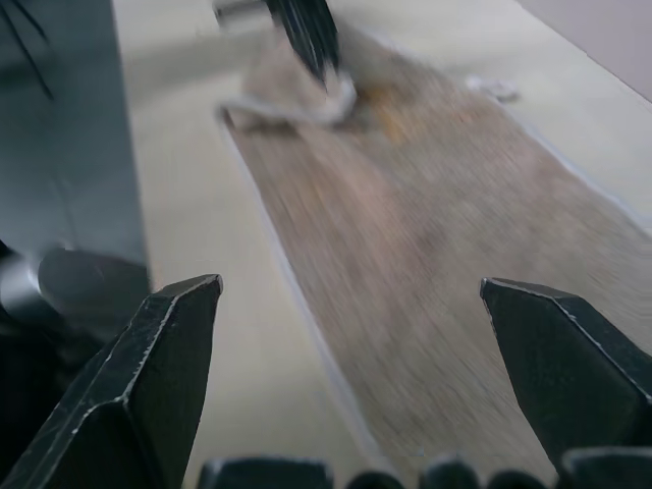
Question: Any towel in view? True or false?
Answer: True

